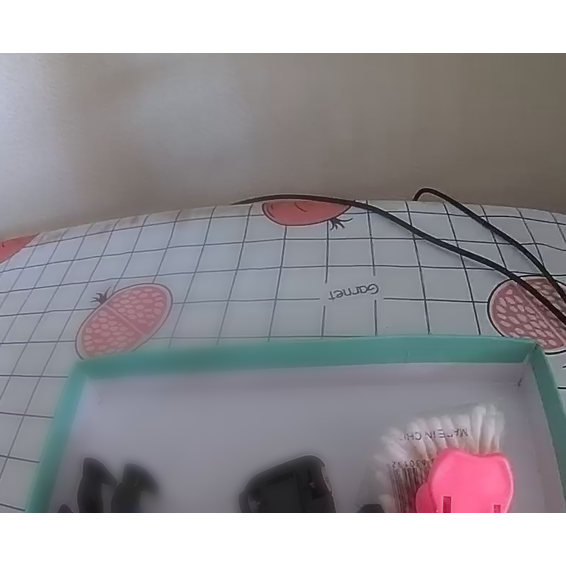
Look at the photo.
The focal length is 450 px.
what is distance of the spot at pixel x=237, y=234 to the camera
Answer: 316 mm
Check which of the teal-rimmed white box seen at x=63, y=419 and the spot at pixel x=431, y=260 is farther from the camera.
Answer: The spot at pixel x=431, y=260
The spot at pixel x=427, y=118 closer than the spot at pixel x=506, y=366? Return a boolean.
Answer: False
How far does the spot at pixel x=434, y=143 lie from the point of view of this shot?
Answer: 352 mm
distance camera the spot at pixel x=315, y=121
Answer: 359 mm
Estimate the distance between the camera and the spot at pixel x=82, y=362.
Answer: 203 mm
